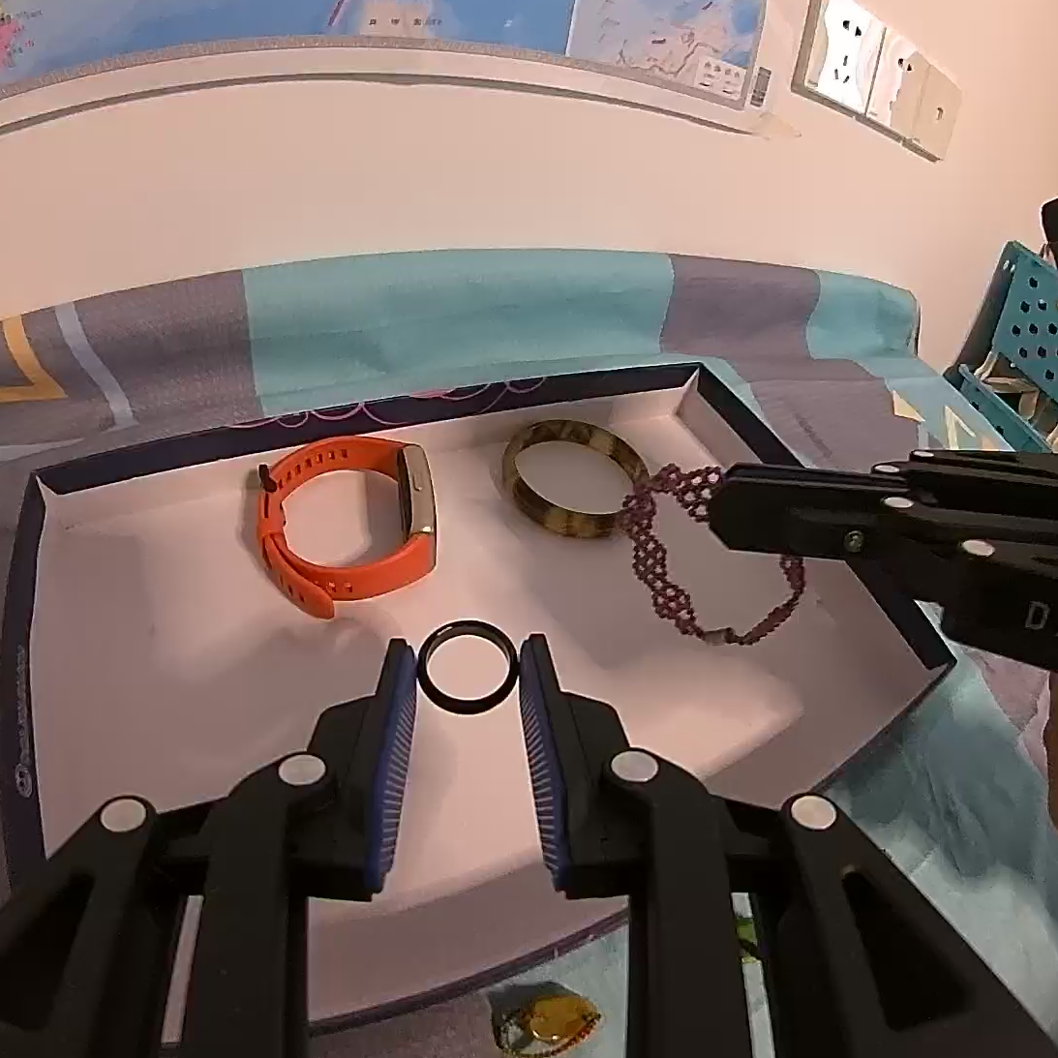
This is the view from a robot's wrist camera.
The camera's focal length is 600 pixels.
How wide is the orange watch where the fingers would close on it? [mm] Tell me briefly. About 60mm across.
depth from camera for the orange watch
[mm] Tell me briefly. About 173mm from the camera.
